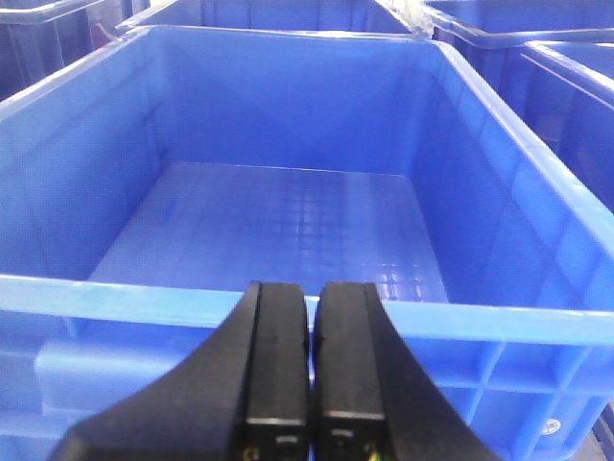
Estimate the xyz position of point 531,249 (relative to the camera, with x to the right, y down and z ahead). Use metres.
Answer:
(0.126, 0.021, 0.256)

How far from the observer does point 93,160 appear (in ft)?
1.24

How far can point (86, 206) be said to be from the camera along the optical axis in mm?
371

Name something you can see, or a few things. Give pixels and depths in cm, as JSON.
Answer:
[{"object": "crate", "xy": [537, 212], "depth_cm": 25.1}]

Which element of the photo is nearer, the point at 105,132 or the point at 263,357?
the point at 263,357

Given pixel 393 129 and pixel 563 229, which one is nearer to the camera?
pixel 563 229

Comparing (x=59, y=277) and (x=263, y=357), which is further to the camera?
(x=59, y=277)

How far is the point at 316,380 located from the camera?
84 millimetres

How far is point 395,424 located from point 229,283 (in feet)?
1.09

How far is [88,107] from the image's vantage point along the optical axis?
36.4 cm

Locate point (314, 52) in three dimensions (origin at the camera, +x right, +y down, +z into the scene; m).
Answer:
(0.020, -0.170, 0.512)

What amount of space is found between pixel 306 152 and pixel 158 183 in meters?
0.17

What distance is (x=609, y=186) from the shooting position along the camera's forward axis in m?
0.41

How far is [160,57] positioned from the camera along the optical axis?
499 millimetres

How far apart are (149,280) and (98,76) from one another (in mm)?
168

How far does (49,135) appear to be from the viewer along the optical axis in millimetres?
314

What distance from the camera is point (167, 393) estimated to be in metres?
0.07

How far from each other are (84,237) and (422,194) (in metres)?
0.32
